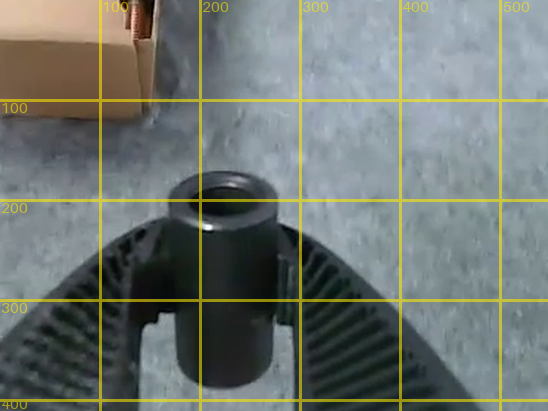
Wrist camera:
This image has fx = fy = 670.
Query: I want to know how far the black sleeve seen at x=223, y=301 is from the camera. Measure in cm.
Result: 12
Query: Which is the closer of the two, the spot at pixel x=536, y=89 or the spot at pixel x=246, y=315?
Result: spot at pixel x=246, y=315
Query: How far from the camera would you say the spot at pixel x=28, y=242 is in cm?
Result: 30
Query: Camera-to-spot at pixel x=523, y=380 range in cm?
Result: 30
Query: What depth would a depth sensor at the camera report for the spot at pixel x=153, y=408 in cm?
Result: 28
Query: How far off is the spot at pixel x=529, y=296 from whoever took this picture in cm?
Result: 31
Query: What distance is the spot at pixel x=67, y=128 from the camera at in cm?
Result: 32
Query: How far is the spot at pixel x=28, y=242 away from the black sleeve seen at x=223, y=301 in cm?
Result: 20
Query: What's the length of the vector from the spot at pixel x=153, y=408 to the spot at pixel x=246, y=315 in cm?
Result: 17
